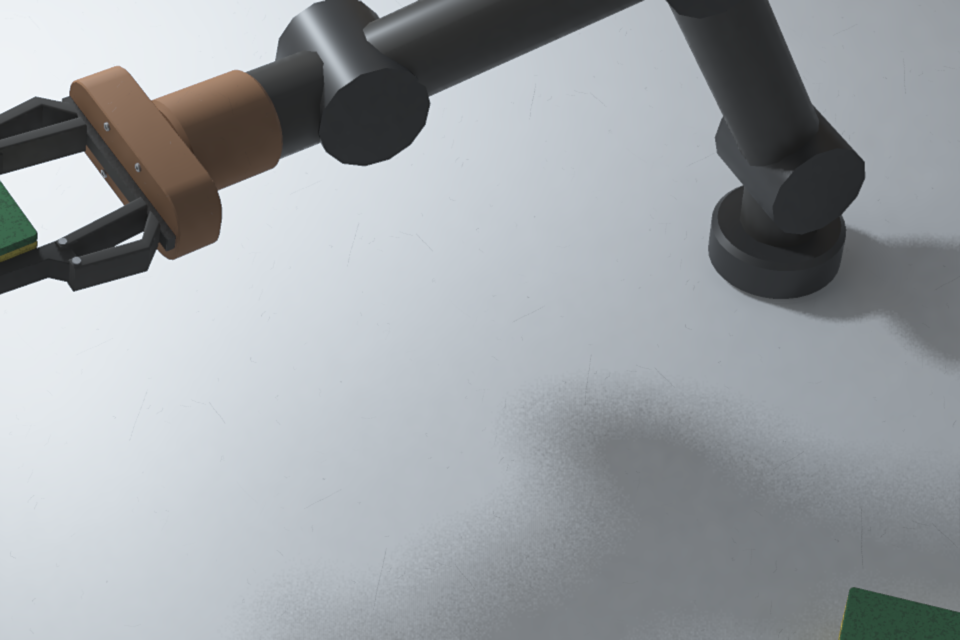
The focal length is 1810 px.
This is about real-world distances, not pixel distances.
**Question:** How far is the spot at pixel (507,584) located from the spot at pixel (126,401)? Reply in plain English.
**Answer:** The distance is about 11.5 in.

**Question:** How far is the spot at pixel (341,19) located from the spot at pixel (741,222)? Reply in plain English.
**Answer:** The distance is about 13.3 in.

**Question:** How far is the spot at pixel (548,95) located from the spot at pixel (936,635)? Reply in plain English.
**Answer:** The distance is about 22.6 in.

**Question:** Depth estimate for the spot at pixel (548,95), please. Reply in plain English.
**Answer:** Close to 56.3 in.

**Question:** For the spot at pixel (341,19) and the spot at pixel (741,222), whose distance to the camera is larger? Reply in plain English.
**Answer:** The spot at pixel (741,222) sits farther back.

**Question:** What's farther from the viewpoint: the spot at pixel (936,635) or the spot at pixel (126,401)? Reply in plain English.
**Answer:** The spot at pixel (126,401) is further.

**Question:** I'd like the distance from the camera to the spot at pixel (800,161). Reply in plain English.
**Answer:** Close to 46.5 in.

